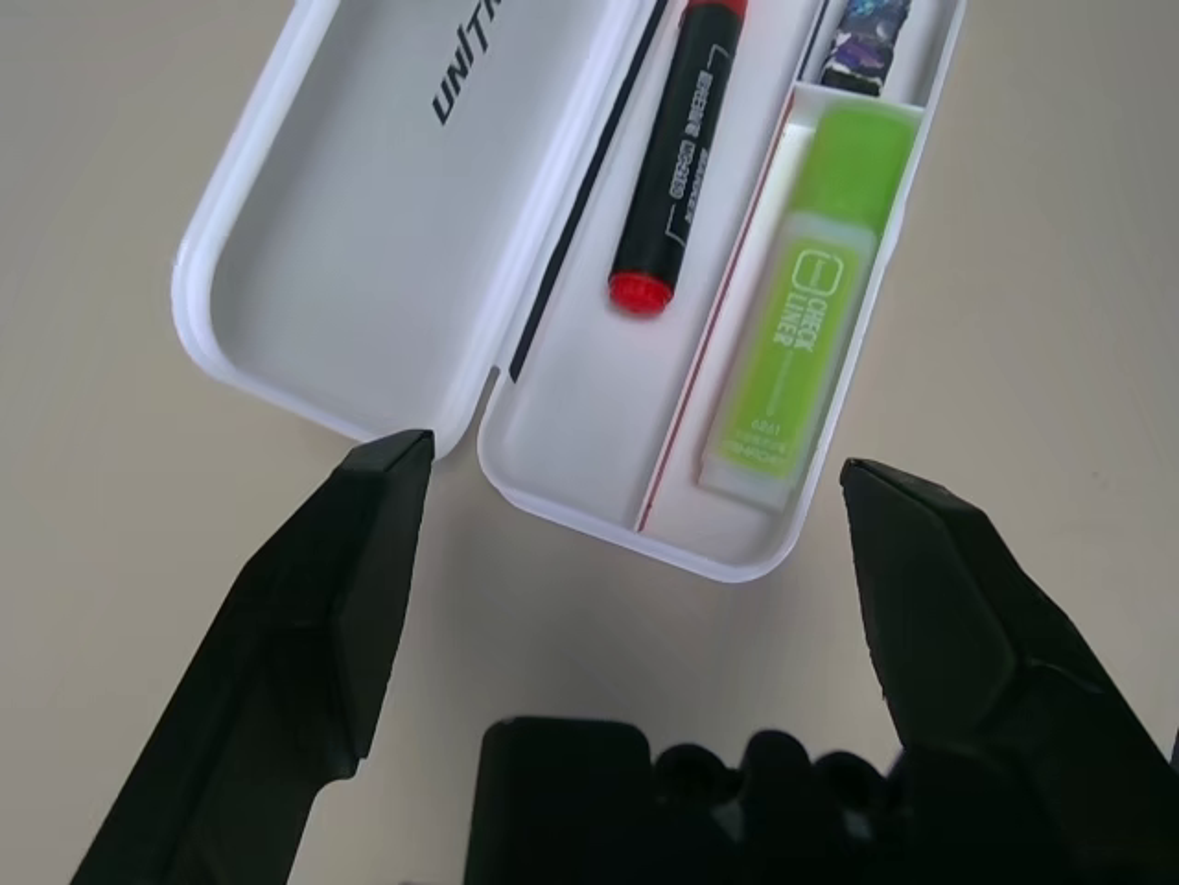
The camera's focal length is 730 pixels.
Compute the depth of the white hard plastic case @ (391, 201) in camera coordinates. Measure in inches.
6 inches
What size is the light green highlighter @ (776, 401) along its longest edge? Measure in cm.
11 centimetres
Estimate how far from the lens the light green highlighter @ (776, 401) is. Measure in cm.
19 centimetres
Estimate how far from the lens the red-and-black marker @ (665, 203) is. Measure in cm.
20 centimetres
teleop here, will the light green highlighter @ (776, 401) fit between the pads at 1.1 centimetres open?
no
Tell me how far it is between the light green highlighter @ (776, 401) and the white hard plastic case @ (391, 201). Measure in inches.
4 inches
